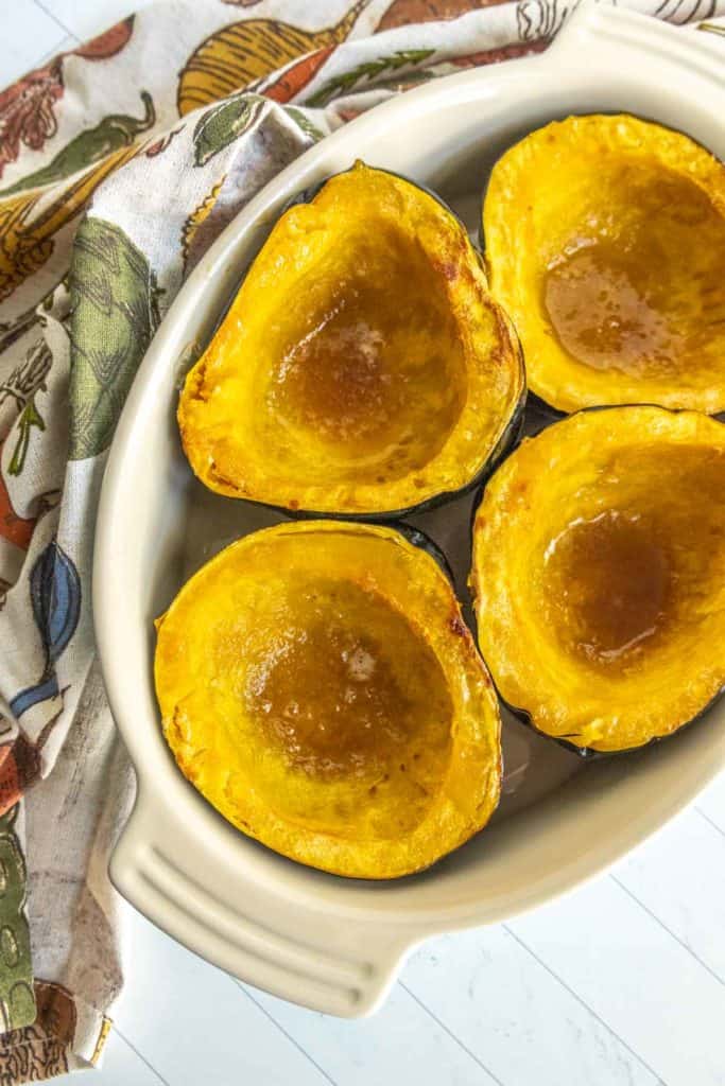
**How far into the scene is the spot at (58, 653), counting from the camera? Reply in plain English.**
The spot at (58, 653) sits 548 millimetres from the camera.

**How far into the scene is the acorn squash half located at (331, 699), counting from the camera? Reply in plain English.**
The acorn squash half located at (331, 699) sits 550 millimetres from the camera.

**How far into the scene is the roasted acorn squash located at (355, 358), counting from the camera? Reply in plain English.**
The roasted acorn squash located at (355, 358) sits 551 millimetres from the camera.

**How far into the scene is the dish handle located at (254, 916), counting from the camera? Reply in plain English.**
The dish handle located at (254, 916) sits 524 millimetres from the camera.

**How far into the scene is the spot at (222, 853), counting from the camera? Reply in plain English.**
The spot at (222, 853) sits 520 millimetres from the camera.

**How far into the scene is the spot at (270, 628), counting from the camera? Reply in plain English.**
The spot at (270, 628) sits 542 millimetres from the camera.

